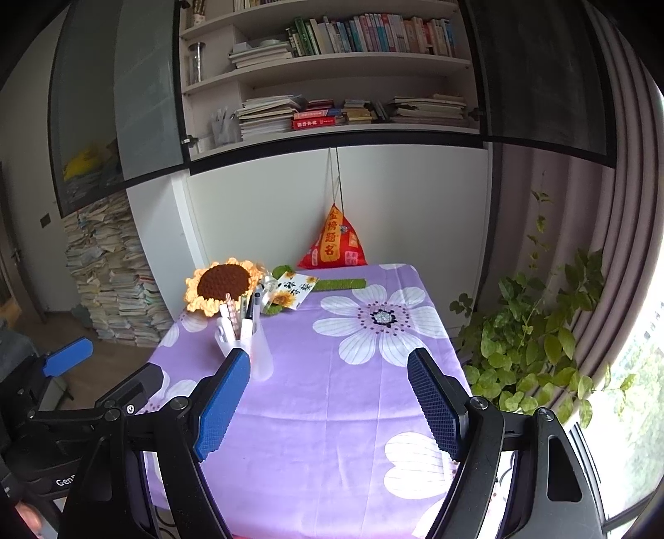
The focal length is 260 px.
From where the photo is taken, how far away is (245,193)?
0.77 meters

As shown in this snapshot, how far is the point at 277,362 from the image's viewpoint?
41.1cm

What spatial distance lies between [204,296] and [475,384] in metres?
0.68

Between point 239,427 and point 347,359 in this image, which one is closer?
point 239,427

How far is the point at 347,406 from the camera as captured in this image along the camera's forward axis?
32.5 centimetres

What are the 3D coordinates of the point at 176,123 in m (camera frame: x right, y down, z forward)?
(-0.515, -0.537, 0.618)

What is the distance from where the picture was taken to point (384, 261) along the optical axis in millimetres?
890

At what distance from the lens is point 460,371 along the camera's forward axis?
344 mm

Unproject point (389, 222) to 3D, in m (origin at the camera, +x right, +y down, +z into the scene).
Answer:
(0.196, -0.202, 0.816)

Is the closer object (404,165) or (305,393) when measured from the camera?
(305,393)

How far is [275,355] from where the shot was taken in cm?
42.5

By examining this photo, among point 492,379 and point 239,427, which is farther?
point 492,379

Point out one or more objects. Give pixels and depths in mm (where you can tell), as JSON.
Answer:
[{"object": "curtain", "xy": [581, 207]}, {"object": "leafy plant", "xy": [535, 328], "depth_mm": 472}]

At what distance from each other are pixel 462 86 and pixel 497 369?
960 mm

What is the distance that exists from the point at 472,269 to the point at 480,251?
8.2cm

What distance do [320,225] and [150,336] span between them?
1.14 metres

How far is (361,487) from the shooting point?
22.0 cm

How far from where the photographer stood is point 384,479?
22.6cm
